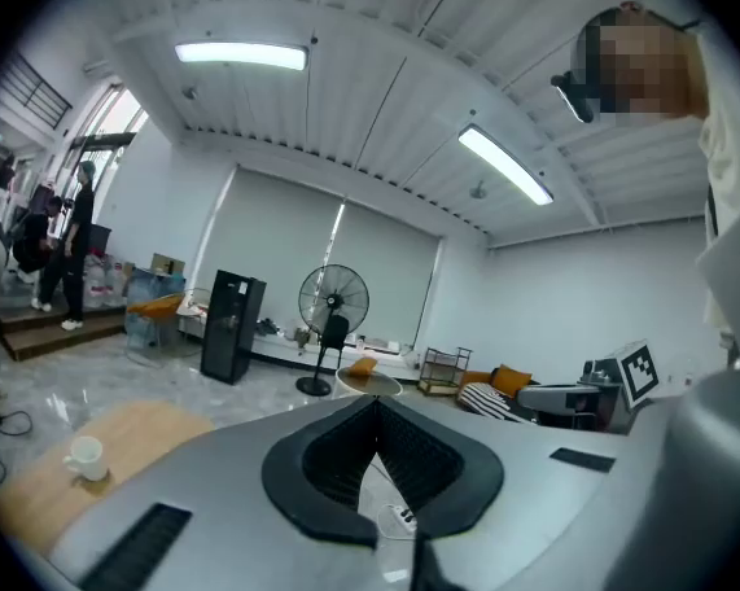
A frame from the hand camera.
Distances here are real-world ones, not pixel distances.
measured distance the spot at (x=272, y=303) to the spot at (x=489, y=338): 11.9 feet
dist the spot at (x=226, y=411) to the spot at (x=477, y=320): 13.0 feet
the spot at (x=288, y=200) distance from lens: 8.8 feet
